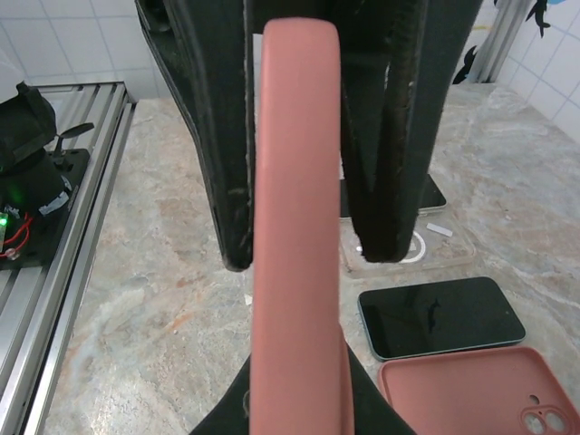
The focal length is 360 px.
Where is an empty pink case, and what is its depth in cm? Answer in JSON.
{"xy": [471, 391], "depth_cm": 29.3}
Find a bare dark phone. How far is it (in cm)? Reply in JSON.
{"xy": [439, 315], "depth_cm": 33.6}
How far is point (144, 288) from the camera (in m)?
0.36
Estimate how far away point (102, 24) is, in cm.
58.0
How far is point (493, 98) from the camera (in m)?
0.66
